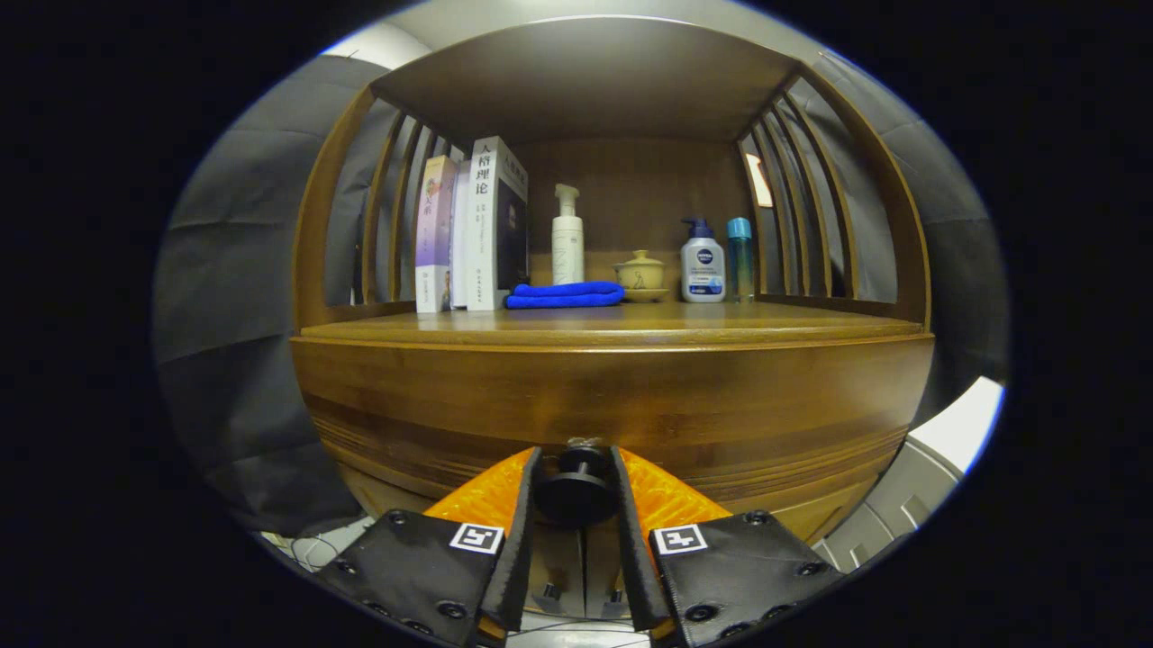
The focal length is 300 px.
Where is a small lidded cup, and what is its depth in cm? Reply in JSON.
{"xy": [640, 274], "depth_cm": 38.5}
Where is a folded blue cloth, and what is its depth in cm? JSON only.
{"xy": [564, 294], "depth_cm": 33.5}
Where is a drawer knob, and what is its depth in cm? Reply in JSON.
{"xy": [576, 490], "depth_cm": 11.4}
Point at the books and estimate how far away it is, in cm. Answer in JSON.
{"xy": [472, 229], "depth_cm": 31.0}
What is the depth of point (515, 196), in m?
0.383
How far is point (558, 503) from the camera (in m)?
0.115
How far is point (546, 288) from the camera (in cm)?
33.7
